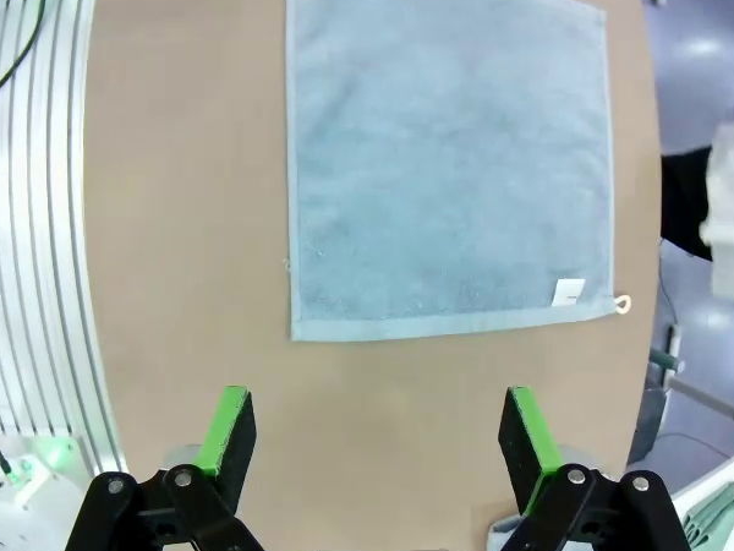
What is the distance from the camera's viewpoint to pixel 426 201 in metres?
0.375

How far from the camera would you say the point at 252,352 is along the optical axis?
36.2 cm

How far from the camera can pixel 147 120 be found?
314 millimetres

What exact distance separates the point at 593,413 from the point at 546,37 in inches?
16.56

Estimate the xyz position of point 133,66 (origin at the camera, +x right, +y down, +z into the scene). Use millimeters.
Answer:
(-192, -174, 304)

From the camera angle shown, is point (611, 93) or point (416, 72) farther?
point (611, 93)

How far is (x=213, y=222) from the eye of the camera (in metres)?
0.340

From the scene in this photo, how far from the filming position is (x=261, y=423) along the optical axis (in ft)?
1.221

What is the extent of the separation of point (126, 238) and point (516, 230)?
34.3cm

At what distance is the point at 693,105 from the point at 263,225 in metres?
2.085

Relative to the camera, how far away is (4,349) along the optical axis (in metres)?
0.426

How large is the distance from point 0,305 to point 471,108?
58.3 cm

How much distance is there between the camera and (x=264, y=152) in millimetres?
340

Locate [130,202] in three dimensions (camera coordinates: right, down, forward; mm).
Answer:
(-191, -60, 321)

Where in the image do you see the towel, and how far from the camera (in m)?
[447,165], 0.375 m

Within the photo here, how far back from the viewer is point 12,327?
426 millimetres

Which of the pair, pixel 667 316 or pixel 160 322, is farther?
pixel 667 316
